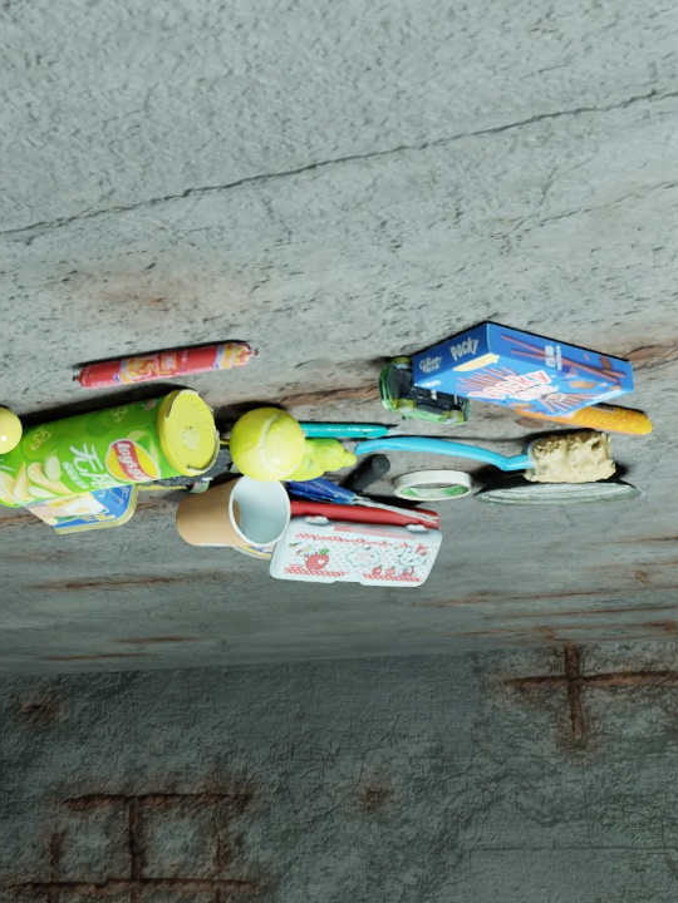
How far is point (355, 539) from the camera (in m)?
1.255
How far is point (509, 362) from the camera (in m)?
0.872
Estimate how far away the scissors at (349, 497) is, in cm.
122.4
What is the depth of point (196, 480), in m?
1.054
